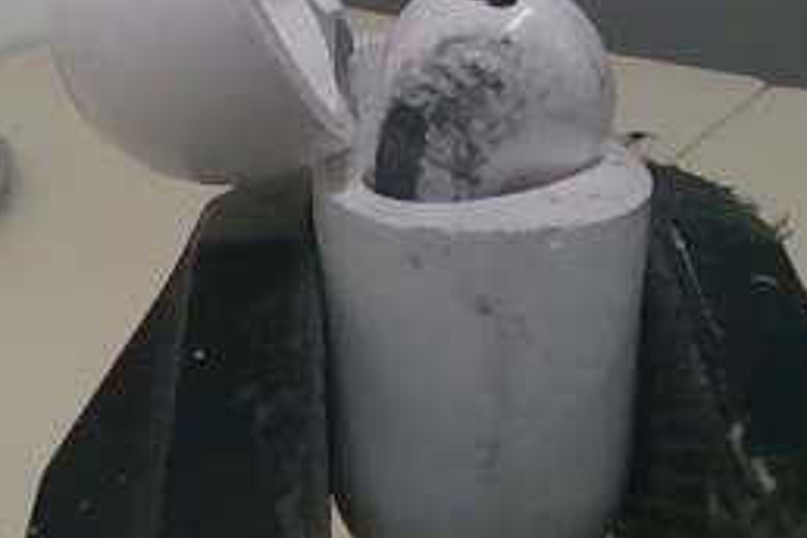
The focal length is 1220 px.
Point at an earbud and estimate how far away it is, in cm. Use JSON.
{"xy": [498, 76], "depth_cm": 7.2}
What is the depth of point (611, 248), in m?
0.069
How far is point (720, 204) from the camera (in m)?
0.079
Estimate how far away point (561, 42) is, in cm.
7.3
